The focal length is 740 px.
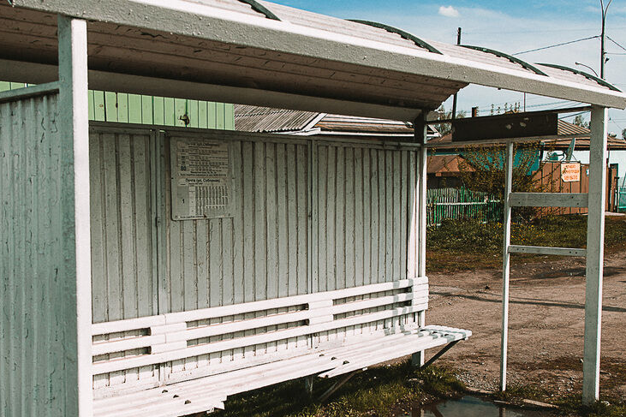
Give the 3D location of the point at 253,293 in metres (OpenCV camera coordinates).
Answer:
(-0.46, 0.66, 5.65)

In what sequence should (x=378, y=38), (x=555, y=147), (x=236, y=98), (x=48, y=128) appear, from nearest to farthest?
(x=48, y=128) < (x=378, y=38) < (x=236, y=98) < (x=555, y=147)

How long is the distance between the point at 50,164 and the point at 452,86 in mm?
4013

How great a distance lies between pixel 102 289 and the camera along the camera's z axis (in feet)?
15.1

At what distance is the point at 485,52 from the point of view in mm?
5967

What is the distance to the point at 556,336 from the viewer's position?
9258mm

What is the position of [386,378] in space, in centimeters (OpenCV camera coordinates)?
(70, 162, 696)

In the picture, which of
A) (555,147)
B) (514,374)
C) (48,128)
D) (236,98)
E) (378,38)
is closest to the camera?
(48,128)

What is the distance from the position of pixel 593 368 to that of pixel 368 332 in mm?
1898

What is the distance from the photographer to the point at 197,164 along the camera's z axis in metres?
5.21

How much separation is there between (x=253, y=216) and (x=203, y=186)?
21.9 inches

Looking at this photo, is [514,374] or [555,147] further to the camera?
[555,147]

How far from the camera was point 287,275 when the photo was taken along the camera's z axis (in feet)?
19.4

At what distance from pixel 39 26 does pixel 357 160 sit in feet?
10.6

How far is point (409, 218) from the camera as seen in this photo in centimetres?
702

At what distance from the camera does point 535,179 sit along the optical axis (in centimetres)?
2540

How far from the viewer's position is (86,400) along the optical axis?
283 cm

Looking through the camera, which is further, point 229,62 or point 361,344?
point 361,344

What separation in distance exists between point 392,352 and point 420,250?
139cm

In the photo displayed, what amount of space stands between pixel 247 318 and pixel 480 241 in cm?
1538

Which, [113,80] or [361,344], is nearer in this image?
[113,80]

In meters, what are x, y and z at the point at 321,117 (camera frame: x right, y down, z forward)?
(0.14, -1.61, 13.31)

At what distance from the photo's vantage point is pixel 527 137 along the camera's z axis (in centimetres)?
638
